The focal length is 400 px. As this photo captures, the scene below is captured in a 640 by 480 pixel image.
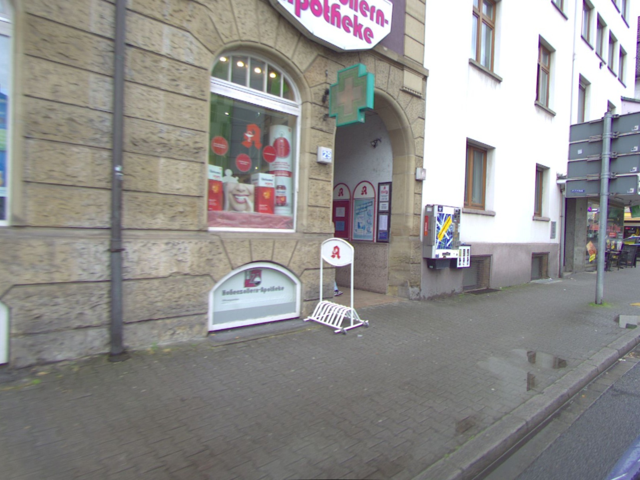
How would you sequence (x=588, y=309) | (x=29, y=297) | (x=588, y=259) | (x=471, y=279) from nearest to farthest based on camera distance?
(x=29, y=297) → (x=588, y=309) → (x=471, y=279) → (x=588, y=259)

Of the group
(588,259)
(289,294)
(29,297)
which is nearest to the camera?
(29,297)

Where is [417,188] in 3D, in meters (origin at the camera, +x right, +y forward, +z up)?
(1.94, 7.77, 0.99)

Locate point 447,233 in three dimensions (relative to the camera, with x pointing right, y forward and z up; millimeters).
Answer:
(2553, 7876, 139)

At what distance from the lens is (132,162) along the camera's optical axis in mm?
4393

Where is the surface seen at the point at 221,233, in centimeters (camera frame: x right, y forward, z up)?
(-125, 514, 8)

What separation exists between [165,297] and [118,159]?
1539mm

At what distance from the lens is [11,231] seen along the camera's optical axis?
3.79 meters

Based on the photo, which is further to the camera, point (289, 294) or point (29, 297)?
point (289, 294)

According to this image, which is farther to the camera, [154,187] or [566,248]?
[566,248]

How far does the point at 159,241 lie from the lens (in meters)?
4.58

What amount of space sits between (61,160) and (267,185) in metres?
2.60

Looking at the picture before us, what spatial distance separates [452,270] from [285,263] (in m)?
4.46

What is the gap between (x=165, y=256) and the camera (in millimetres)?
4623

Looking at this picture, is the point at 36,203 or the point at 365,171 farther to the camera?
the point at 365,171

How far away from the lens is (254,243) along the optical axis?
5.37 metres

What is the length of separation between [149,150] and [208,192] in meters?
0.81

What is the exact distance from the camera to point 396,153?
796cm

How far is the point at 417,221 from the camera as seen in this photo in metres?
7.78

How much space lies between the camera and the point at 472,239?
9.24 meters

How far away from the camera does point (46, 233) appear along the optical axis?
13.0 feet

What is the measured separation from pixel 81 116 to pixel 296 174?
113 inches

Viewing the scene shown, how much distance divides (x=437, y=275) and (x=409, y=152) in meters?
2.52
